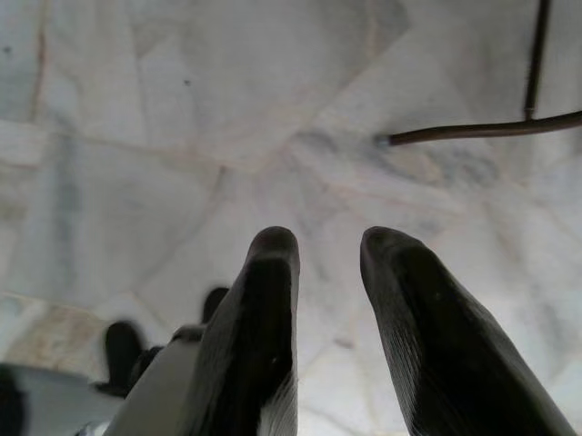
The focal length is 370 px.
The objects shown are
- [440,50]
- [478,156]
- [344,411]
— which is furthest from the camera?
[440,50]

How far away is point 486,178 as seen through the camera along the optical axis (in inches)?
27.65

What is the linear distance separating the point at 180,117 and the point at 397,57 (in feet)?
1.59

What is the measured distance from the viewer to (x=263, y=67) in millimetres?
773

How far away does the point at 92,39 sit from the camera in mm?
805

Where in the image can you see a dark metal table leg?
[473, 132]

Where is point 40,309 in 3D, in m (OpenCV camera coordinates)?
(-0.458, 0.170, 0.664)

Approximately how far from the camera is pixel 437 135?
0.63 m

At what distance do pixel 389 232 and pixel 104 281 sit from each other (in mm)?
688

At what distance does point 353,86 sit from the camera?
2.478 feet

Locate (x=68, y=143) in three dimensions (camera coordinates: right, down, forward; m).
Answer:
(-0.445, -0.145, 0.726)

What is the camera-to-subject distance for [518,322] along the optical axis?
0.66 m

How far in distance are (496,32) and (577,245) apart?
51.3cm

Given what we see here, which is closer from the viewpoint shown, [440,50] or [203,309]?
[203,309]

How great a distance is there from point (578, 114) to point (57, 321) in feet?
3.00

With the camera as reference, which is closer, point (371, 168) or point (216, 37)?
point (371, 168)

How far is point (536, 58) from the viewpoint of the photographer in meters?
0.64

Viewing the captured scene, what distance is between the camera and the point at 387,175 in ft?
2.28
